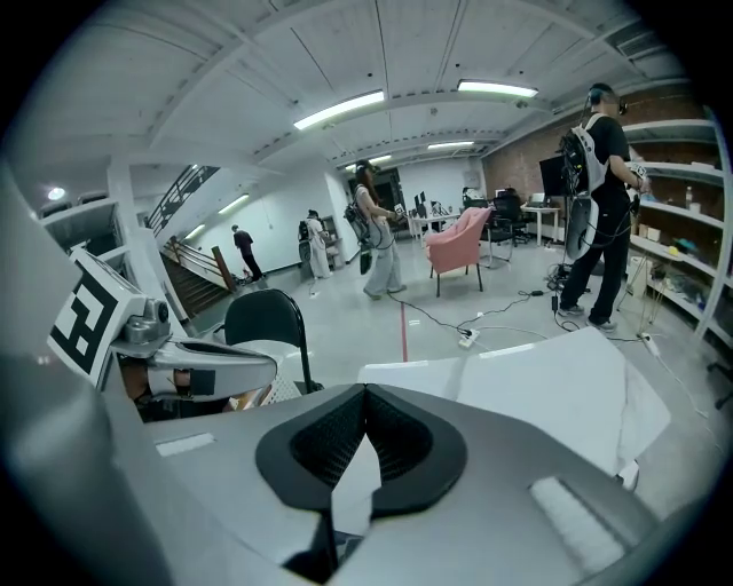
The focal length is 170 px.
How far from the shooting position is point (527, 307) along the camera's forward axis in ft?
3.979

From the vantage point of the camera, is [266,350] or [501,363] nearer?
[501,363]

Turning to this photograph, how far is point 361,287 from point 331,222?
227.9 centimetres

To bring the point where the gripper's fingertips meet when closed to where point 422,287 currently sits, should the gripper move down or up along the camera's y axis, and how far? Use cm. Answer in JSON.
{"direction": "up", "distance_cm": 18.9}

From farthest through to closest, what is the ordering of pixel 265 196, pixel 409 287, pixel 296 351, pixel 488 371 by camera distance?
pixel 265 196, pixel 409 287, pixel 296 351, pixel 488 371

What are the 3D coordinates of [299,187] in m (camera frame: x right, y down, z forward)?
(-1.657, -2.739, 3.650)

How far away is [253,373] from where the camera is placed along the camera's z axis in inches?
4.90

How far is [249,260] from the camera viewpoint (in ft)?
12.415

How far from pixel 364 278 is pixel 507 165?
5.087m

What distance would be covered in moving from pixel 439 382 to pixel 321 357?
1.115m

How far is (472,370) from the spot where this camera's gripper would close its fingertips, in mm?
531

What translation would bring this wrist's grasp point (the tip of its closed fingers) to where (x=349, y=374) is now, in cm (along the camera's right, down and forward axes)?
(-11.4, 47.8, 104.0)

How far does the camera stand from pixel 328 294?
266.8 cm

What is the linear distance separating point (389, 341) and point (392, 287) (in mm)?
925

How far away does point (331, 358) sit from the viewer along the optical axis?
133.7 centimetres

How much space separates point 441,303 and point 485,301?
1.404ft

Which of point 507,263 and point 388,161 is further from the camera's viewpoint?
point 388,161

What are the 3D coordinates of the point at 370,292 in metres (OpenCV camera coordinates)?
(0.041, -0.078, 2.129)

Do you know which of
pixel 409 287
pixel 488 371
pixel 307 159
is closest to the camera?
pixel 488 371

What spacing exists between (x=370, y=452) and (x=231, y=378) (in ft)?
1.335

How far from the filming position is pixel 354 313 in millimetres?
1942

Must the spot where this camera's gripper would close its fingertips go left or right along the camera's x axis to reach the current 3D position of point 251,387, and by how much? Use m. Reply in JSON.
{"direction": "left", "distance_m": 0.091}

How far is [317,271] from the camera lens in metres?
3.561

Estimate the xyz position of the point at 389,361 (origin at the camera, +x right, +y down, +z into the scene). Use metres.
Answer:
(0.160, 0.440, 1.175)

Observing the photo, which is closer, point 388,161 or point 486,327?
point 486,327

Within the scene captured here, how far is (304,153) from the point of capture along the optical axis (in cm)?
310.9

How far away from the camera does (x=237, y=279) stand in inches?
177.68
